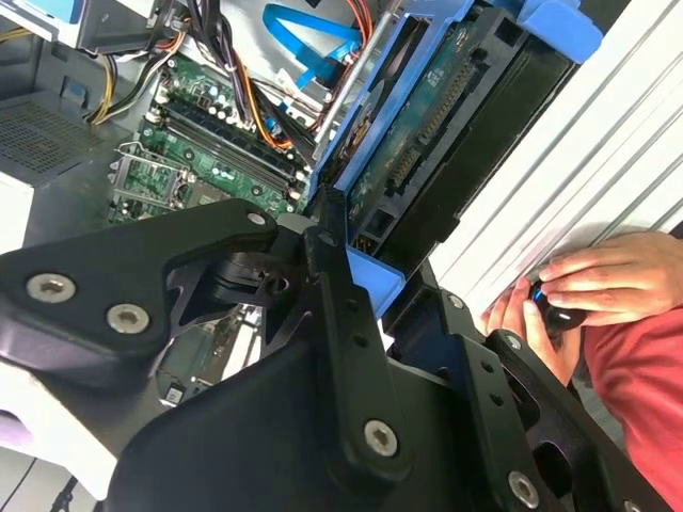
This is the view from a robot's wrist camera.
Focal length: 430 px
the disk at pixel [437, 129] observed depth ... 4.3 inches
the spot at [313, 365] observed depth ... 3.1 inches
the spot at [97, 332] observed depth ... 2.4 inches
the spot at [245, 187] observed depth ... 17.2 inches
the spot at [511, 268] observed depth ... 19.4 inches
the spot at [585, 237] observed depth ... 18.4 inches
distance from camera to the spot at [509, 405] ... 3.2 inches
